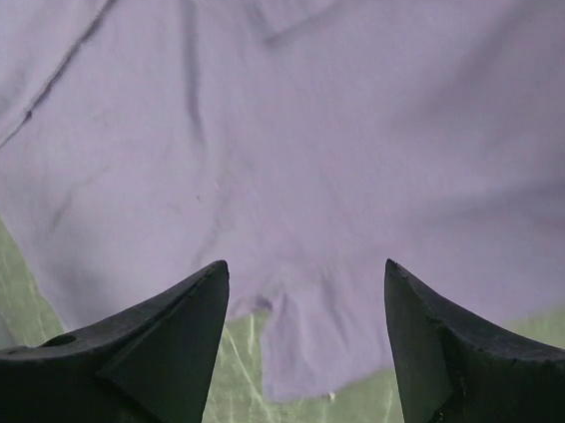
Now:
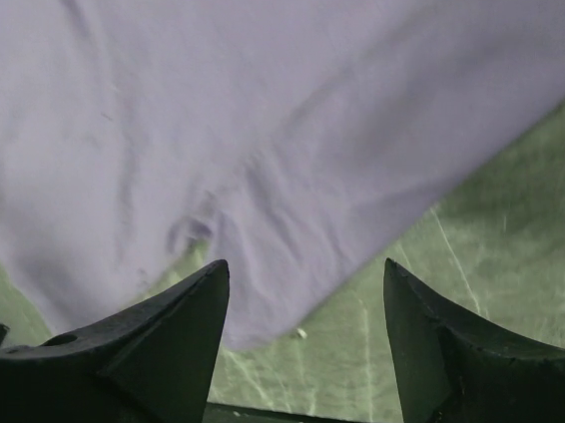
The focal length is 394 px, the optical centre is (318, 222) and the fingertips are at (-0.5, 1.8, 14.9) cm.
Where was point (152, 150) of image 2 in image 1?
[234, 234]
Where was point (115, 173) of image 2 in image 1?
[192, 240]
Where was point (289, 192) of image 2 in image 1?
[352, 299]
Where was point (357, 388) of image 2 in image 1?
out of view
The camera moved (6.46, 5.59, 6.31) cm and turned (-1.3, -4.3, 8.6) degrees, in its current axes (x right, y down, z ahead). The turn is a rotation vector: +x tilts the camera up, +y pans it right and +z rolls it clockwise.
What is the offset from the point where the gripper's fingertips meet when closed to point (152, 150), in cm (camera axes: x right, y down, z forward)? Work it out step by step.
In image 1: (234, 234)
Lens distortion: small
With the camera's turn undone = (234, 234) rotated by (1.3, 4.3, -8.6) degrees = (266, 235)
Shift in x = 266 - 152 = 114 px
Pixels from centre = 266 - 318 = -52 px
Depth = (focal length * move right - pixels from centre * move ahead) / shift = (394 * 6.46 - (-52) * 6.31) / 114 = (2545.24 - (-328.12)) / 114 = 2873.36 / 114 = 25.2 cm
Right of the camera ~ -10.8 cm
Down from the camera ~ -4.7 cm
Offset = (right, down, depth) - fingertips = (-10.8, -4.7, 25.2) - (-0.5, 1.8, 14.9) = (-10.3, -6.5, 10.3) cm
Would closing now pinch that exact spot? no
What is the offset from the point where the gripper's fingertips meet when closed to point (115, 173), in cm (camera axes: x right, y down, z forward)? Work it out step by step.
In image 1: (192, 240)
Lens distortion: small
With the camera's turn undone = (192, 240) rotated by (1.3, 4.3, -8.6) degrees = (227, 247)
Shift in x = 227 - 115 = 112 px
Pixels from centre = 227 - 318 = -91 px
Depth = (focal length * move right - pixels from centre * move ahead) / shift = (394 * 6.46 - (-91) * 6.31) / 112 = (2545.24 - (-574.21)) / 112 = 3119.45 / 112 = 27.9 cm
Right of the camera = (x - centre x) * depth / focal length = (115 - 318) * 27.9 / 394 = -14.4 cm
Down from the camera = (y - centre y) * depth / focal length = (173 - 222) * 27.9 / 394 = -3.5 cm
Offset = (right, down, depth) - fingertips = (-14.4, -3.5, 27.9) - (-0.5, 1.8, 14.9) = (-13.9, -5.3, 13.0) cm
Would closing now pinch that exact spot? no
